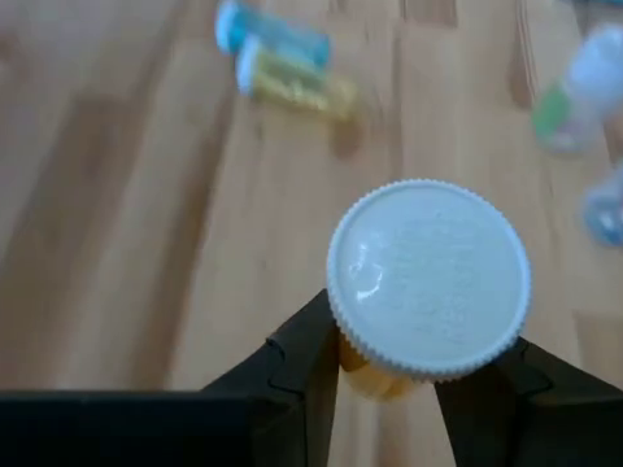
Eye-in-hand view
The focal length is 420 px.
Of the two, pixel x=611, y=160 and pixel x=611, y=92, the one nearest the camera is pixel x=611, y=92.
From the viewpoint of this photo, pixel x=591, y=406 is 4.3 cm away.
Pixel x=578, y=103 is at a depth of 19.6 cm.
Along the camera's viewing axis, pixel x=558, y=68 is 25.7 cm out.
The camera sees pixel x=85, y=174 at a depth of 22.1 cm.
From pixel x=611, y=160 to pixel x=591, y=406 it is 24.1 cm.
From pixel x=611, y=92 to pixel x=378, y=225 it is 18.7 cm.
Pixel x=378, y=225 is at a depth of 6.7 cm.
